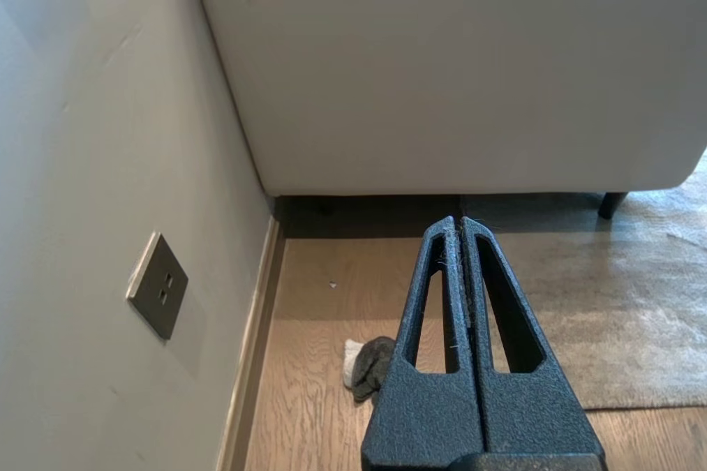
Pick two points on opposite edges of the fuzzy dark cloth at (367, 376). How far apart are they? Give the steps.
Actual size ≈ 11.5 cm
Opposite edges: (359, 401), (381, 336)
Apparent size = √((381 − 359)² + (401 − 336)²) = 69 px
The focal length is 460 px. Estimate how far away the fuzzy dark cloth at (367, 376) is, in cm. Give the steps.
Distance = focal length × actual size ÷ apparent size = 460 × 11.5 ÷ 69 = 76.7 cm
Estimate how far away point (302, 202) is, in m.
1.070
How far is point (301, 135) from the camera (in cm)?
76.8
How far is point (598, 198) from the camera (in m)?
1.098
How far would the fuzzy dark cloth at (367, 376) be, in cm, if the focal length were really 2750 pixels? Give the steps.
Distance = focal length × actual size ÷ apparent size = 2750 × 11.5 ÷ 69 = 458.3 cm
